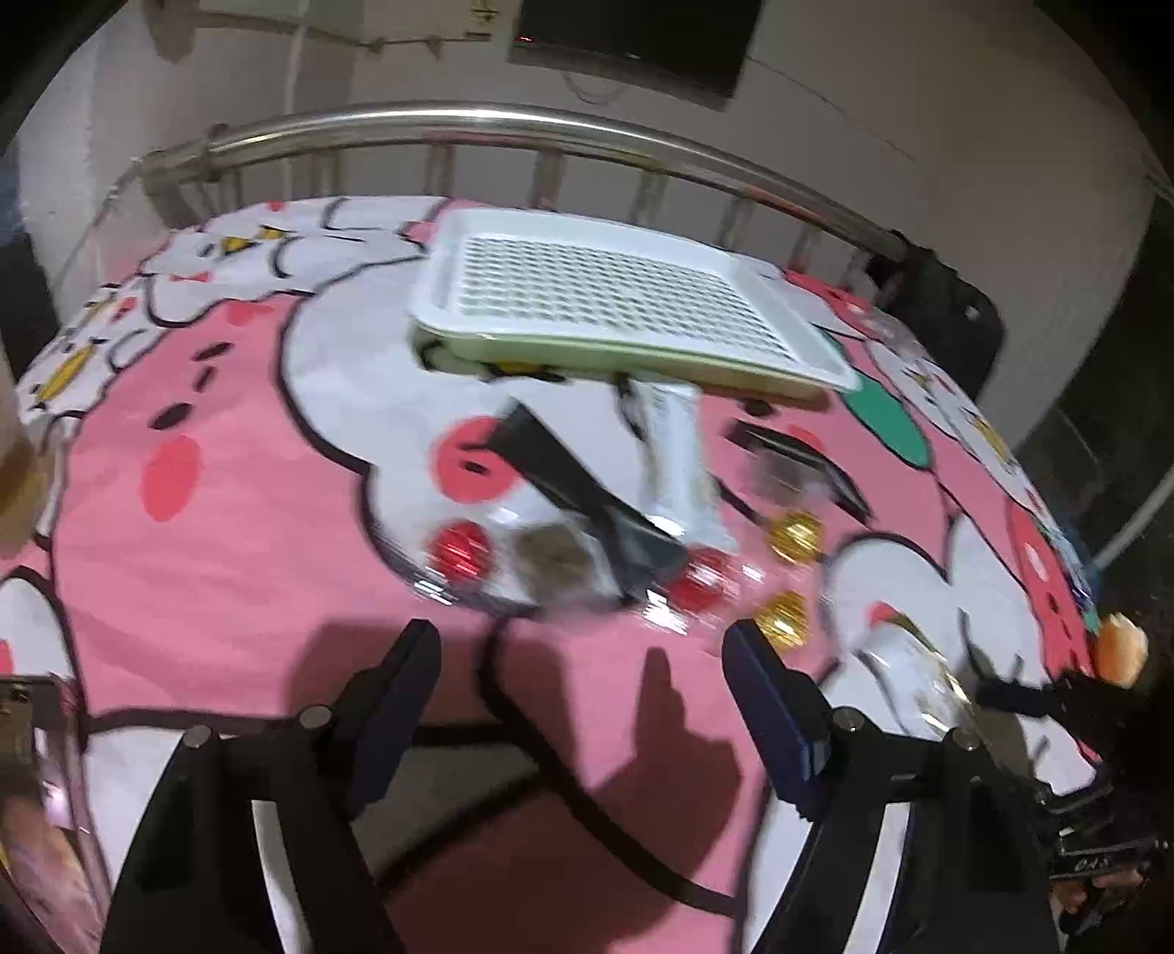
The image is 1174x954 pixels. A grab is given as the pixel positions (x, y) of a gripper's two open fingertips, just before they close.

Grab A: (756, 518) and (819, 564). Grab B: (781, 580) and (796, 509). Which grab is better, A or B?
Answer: A

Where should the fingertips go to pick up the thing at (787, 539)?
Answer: [[754, 506], [823, 578]]

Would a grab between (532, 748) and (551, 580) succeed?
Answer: No

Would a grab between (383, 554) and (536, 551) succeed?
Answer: Yes

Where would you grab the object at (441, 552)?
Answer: [[401, 563], [521, 565]]

